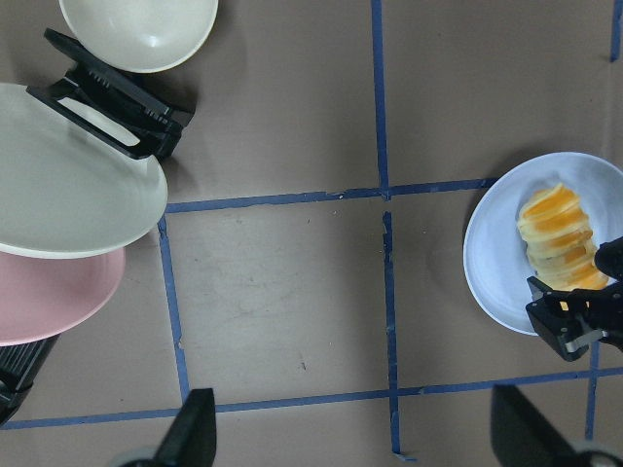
The TCP, moving up or down in the tool frame to center on the bread, needs to go 1.4 in up.
With the gripper as reference, the bread sits to the right.
To be level with the bread, the gripper must still advance 11.8 in.
